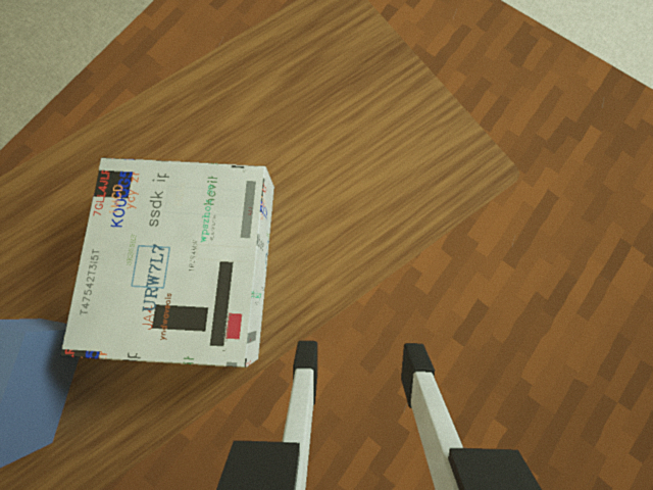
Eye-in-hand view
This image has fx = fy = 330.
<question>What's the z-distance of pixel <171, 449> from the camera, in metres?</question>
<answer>0.252 m</answer>
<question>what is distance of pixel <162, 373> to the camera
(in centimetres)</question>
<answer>26.3 cm</answer>
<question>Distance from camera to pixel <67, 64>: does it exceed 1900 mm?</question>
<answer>nope</answer>
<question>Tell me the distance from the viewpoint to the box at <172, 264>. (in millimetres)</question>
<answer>236 mm</answer>
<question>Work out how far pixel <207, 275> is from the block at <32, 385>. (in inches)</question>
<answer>5.4 in</answer>
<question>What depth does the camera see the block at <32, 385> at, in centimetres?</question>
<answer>22.5 cm</answer>
